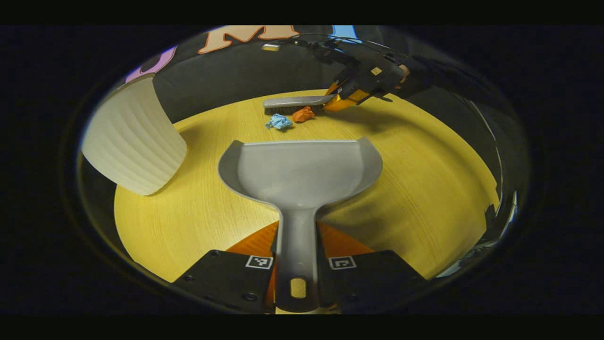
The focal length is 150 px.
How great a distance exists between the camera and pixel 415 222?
0.141 meters

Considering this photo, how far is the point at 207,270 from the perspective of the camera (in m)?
0.052

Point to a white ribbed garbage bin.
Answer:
(134,139)

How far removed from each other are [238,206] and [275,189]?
0.052 metres

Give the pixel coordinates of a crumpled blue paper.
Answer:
(278, 122)

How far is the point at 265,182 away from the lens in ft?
0.612

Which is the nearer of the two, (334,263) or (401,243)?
(334,263)

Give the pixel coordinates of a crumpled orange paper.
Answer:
(303, 114)

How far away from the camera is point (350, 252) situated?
8.2 cm

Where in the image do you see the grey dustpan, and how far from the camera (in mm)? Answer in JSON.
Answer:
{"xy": [302, 172], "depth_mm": 194}

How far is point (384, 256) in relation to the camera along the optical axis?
0.066 m

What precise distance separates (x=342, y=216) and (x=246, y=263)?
0.388 ft

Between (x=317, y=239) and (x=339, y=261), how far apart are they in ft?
0.118

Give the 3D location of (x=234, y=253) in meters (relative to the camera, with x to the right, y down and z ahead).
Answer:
(-0.041, 0.056, 0.074)

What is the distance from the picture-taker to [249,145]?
0.730 ft

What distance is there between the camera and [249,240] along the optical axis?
0.097m

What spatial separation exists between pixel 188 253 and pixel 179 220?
5.7 centimetres

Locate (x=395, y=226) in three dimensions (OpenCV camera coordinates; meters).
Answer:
(0.110, 0.072, 0.141)

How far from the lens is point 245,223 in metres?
0.153

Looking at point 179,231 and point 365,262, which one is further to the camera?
point 179,231

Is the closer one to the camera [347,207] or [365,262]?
[365,262]

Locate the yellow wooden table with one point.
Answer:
(424, 189)
